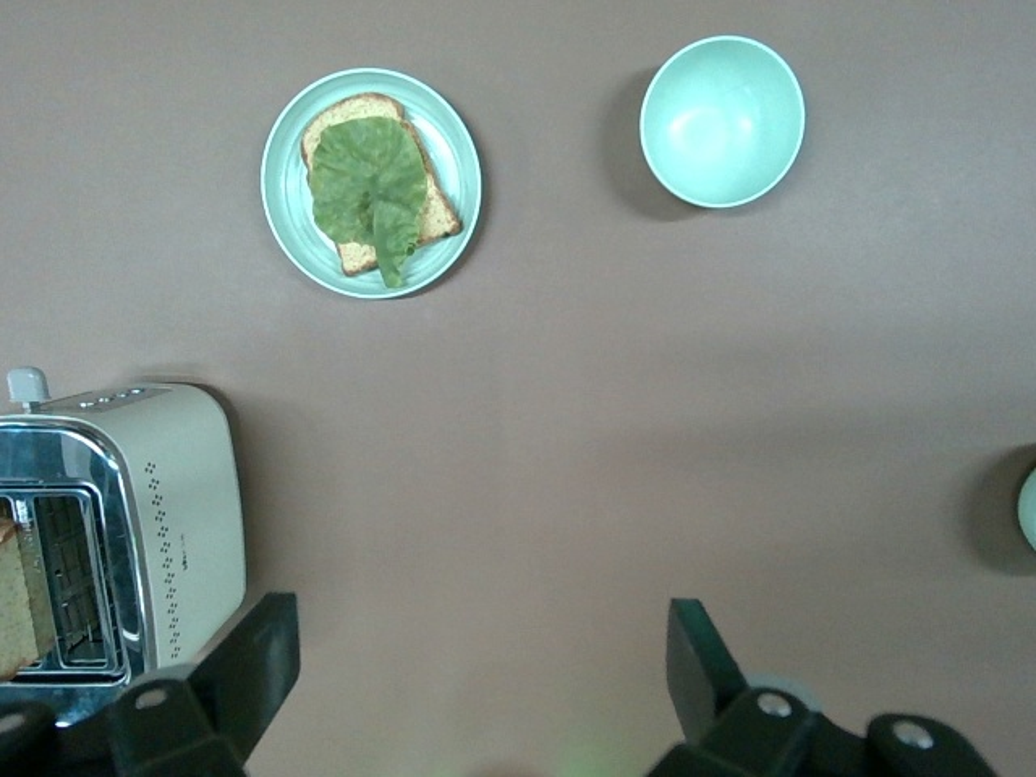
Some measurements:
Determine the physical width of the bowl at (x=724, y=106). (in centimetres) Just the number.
13.4

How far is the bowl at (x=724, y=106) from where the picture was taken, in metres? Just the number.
0.550

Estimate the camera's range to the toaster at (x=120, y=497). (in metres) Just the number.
0.455

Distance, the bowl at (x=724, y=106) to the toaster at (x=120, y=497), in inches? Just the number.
23.0

